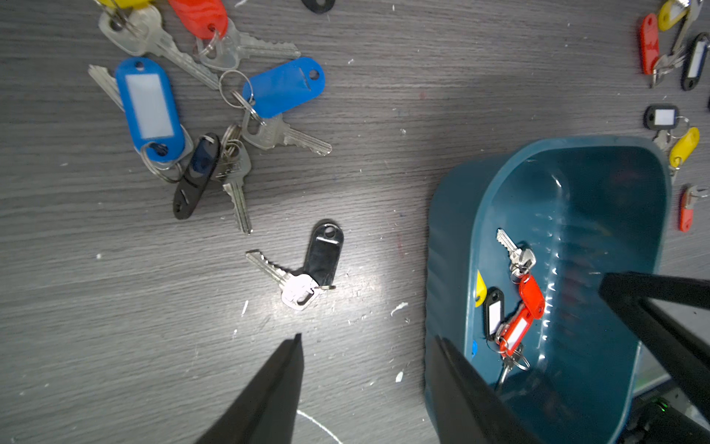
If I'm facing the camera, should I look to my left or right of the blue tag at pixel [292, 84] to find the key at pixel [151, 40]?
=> right
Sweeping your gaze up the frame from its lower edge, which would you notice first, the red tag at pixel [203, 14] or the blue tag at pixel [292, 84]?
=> the blue tag
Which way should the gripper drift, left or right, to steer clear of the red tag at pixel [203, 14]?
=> right
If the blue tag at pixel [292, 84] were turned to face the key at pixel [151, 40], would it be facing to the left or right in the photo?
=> left
